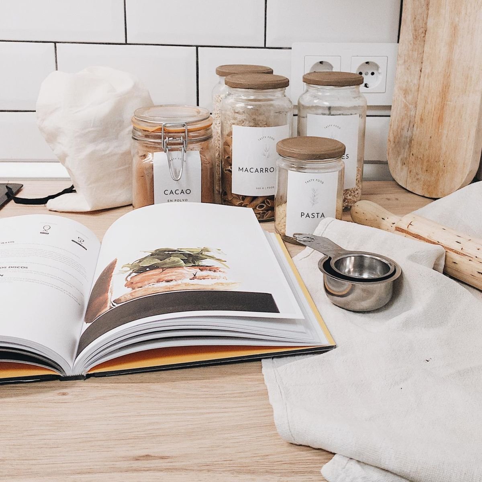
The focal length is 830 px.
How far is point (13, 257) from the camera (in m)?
0.917
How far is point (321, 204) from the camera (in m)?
1.051
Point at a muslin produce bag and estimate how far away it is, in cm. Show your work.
Position in the image: (91, 133)
Edge pixels: (88, 68), (95, 209)
Apparent size = sqrt((95 - 88)^2 + (209 - 68)^2) = 141 px
Actual size ≈ 20.3 cm
Distance from the camera = focal length * actual size / apparent size = 830 * 20.3 / 141 = 119.5 cm
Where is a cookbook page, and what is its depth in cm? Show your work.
Position in the image: (184, 270)
Edge pixels: (96, 277), (277, 262)
Apparent size = sqrt((277 - 96)^2 + (277 - 262)^2) = 182 px
Actual size ≈ 19.8 cm
Distance from the camera = focal length * actual size / apparent size = 830 * 19.8 / 182 = 90.3 cm
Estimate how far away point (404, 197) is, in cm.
126.9
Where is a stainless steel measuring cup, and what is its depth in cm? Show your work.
Position in the image: (354, 285)
Edge pixels: (293, 235), (391, 297)
Apparent size = sqrt((391 - 293)^2 + (297 - 235)^2) = 116 px
Actual size ≈ 12.5 cm
Distance from the camera = focal length * actual size / apparent size = 830 * 12.5 / 116 = 89.4 cm
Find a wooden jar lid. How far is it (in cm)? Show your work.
Position in the image: (310, 148)
Edge pixels: (276, 147), (344, 149)
Apparent size = sqrt((344 - 276)^2 + (149 - 147)^2) = 68 px
Actual size ≈ 8.6 cm
Distance from the camera = focal length * actual size / apparent size = 830 * 8.6 / 68 = 105.0 cm
